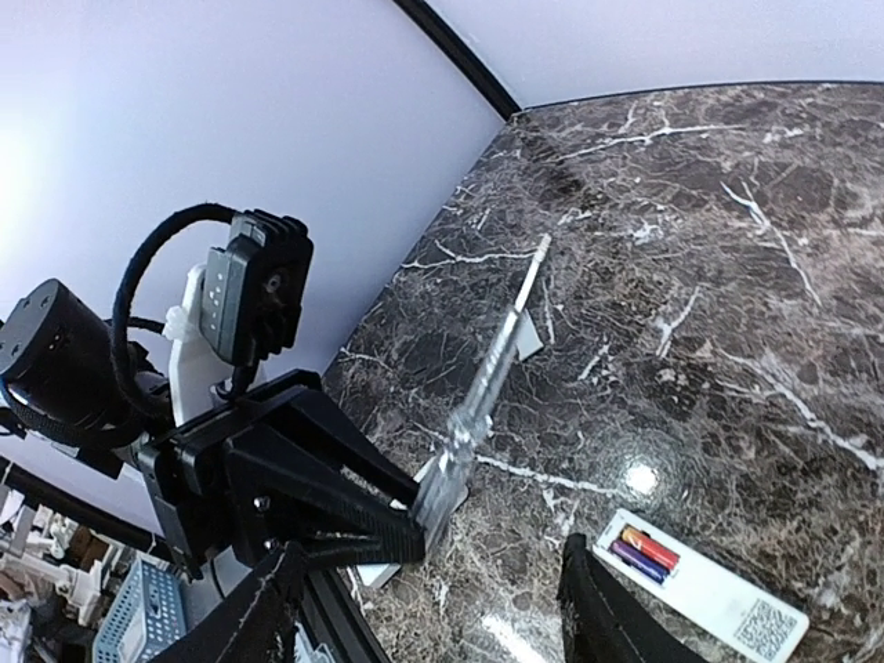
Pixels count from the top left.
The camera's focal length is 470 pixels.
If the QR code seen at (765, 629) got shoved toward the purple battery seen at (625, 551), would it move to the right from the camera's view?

no

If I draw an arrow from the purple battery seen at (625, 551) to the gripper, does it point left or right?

left

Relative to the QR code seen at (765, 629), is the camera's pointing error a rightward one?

no

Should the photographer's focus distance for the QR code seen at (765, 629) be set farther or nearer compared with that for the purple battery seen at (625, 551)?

nearer

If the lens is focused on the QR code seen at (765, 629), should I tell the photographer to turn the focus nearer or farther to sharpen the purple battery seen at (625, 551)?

farther

